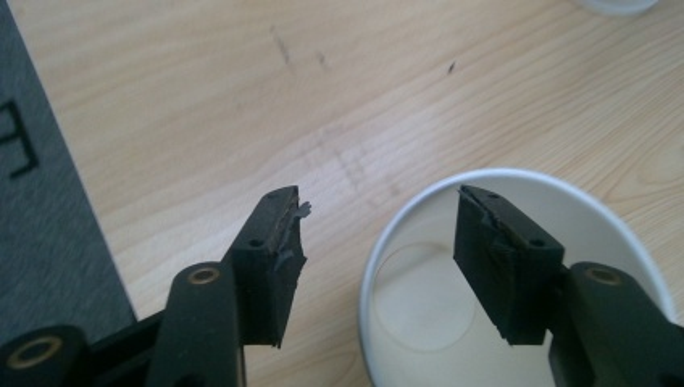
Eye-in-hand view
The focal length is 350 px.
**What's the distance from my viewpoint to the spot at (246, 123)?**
About 22.7 cm.

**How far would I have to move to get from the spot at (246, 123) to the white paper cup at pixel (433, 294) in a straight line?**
About 15.9 cm.

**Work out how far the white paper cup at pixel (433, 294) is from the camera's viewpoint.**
About 20.9 cm.

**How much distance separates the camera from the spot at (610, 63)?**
About 24.5 cm.

